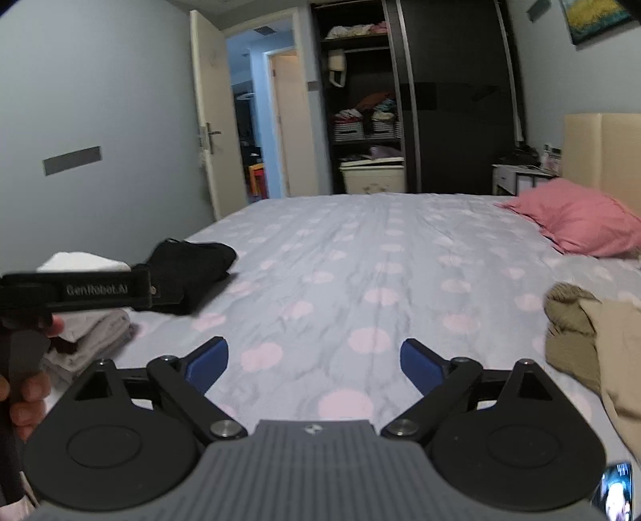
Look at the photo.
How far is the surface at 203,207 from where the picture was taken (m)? 2.32 metres
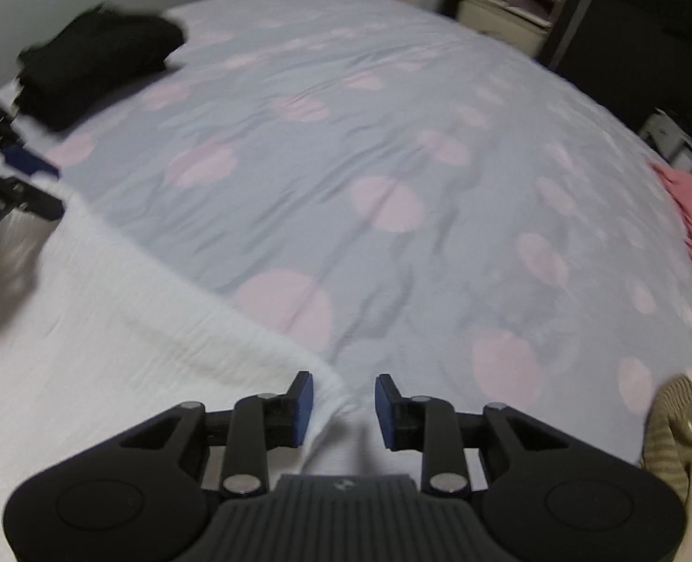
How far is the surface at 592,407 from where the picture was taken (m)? 0.24 metres
